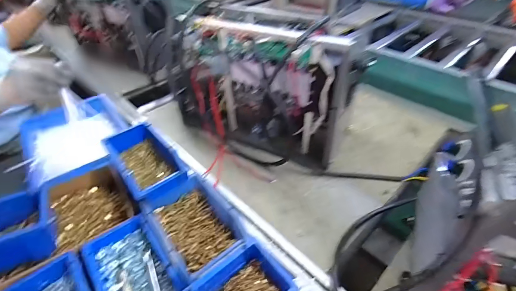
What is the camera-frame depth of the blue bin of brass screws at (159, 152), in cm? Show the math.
Opposite edges: (129, 128), (165, 194)
Actual size across the view ≈ 14.4 cm
Apparent size = √((165 − 129)² + (194 − 128)²) = 75 px
Focal length ≈ 280 px
Distance from the camera = focal length × actual size ÷ apparent size = 280 × 14.4 ÷ 75 = 53.8 cm
